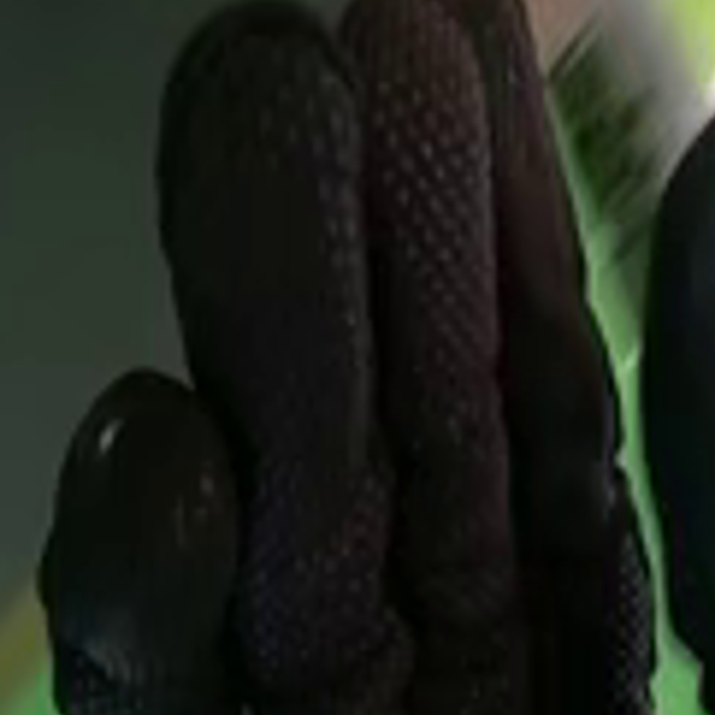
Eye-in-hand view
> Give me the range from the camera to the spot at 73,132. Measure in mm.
~182mm.
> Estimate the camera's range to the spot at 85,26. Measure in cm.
~16.4cm.
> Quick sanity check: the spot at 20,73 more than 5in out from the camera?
Yes.
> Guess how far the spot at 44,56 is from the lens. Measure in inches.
~6.3in.
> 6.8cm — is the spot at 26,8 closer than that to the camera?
No.
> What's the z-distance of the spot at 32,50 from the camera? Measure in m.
~0.156m.
